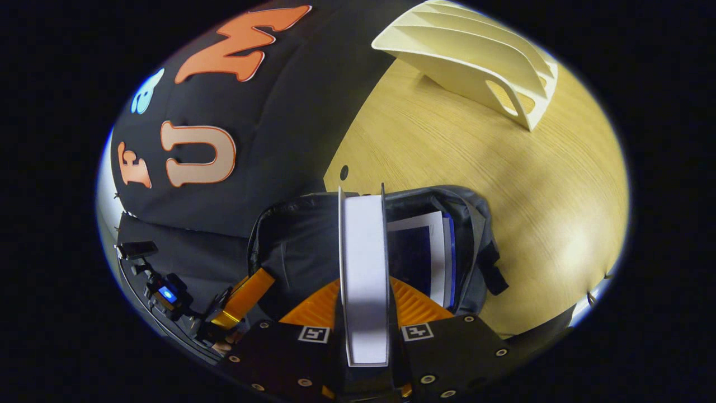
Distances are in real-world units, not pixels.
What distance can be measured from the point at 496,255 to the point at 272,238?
293mm

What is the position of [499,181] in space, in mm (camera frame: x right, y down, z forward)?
(201, -41, 198)

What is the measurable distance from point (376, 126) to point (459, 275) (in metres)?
0.47

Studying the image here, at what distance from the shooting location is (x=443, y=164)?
0.29 m

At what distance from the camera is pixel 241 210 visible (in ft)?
2.31

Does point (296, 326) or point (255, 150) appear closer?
point (296, 326)

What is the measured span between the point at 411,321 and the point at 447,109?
1.213 feet

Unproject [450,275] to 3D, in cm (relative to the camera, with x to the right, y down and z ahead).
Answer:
(13.2, 11.5, 22.2)

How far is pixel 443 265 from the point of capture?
22.0cm

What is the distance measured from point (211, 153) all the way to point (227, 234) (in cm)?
55.2

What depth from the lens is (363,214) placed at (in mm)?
144

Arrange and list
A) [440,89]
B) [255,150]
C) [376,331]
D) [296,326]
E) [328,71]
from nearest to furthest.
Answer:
[296,326], [376,331], [440,89], [328,71], [255,150]

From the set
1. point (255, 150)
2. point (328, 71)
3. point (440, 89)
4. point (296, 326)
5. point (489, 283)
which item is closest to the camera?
point (296, 326)

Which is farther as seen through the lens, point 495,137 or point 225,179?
point 225,179

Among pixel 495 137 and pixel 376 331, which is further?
pixel 495 137

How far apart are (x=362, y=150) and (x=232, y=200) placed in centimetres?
58.7

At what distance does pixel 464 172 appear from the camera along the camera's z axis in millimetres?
254

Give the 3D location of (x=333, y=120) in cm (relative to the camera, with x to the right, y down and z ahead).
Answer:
(-9.2, -34.0, 55.4)

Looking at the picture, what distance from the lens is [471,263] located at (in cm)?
20.5

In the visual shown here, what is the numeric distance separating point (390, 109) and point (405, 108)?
6.5 cm

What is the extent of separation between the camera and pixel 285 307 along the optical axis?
0.18 meters

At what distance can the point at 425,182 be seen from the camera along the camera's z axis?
32.4 cm

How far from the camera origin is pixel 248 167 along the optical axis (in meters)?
0.55
